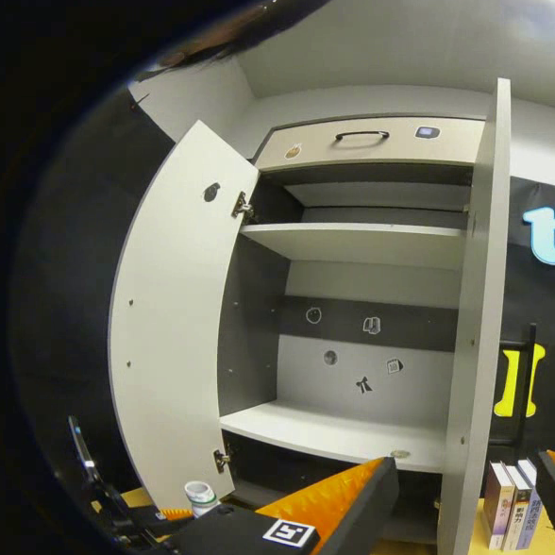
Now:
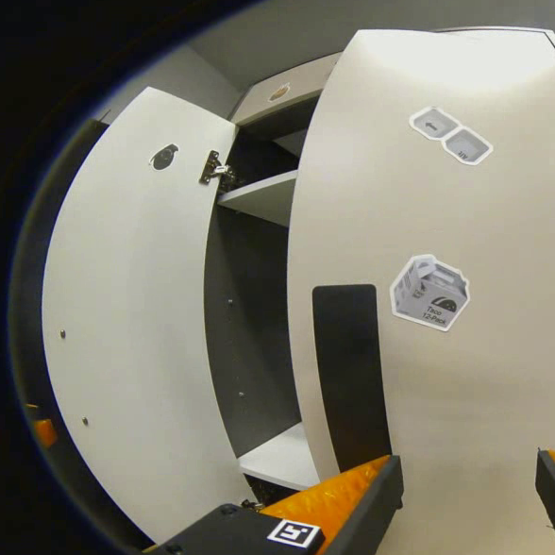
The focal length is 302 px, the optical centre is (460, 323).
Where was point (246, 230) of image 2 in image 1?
[254, 254]
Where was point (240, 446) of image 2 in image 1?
[223, 409]
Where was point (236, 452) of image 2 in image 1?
[220, 413]
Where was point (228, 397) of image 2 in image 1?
[223, 371]
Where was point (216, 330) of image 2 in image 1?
[225, 323]
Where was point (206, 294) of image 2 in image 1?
[224, 296]
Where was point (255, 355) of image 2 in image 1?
[244, 345]
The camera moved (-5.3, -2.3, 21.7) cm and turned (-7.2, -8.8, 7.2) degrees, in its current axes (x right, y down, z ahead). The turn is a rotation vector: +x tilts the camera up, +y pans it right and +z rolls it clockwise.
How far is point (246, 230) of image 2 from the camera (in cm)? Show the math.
Match in image 1: (254, 254)
Lens distortion: too large to triangulate
Estimated depth ≈ 38.1 cm
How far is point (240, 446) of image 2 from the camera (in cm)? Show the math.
Match in image 1: (223, 409)
Lens distortion: too large to triangulate
Estimated depth ≈ 34.0 cm
